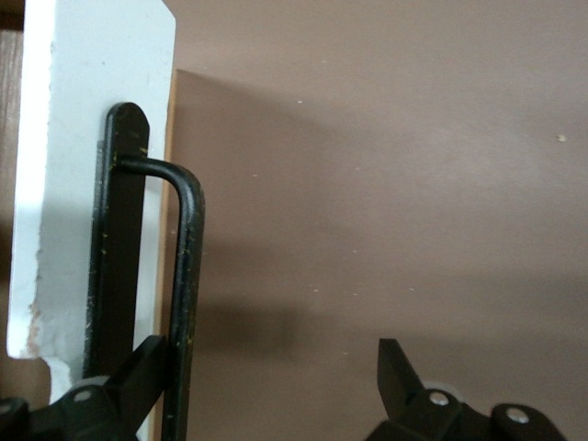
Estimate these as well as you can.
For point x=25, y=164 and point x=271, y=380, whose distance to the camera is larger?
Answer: Point x=271, y=380 is farther.
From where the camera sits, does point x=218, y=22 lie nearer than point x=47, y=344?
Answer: no
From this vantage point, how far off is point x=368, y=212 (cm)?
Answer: Approximately 29.1 centimeters.
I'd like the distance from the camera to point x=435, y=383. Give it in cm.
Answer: The depth is 29.4 centimeters.
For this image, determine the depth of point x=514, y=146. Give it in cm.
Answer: Approximately 28.1 centimeters.
